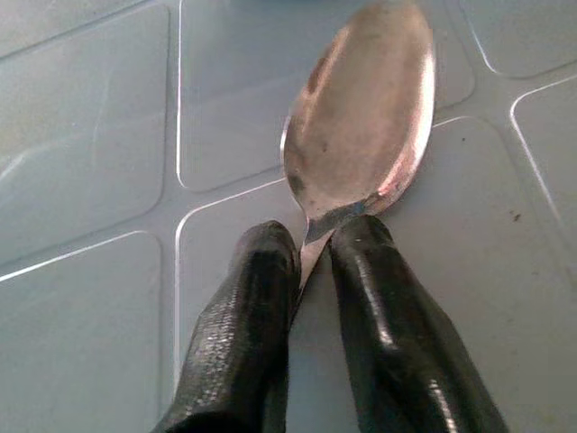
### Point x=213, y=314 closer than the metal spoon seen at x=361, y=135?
Yes.

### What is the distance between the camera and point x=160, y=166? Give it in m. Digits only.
0.125

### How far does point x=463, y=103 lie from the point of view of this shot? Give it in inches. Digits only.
4.2

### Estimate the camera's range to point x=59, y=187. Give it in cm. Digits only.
13.1

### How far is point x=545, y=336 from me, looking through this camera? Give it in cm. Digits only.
8.4

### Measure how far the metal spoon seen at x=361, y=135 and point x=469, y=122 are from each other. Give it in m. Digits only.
0.031

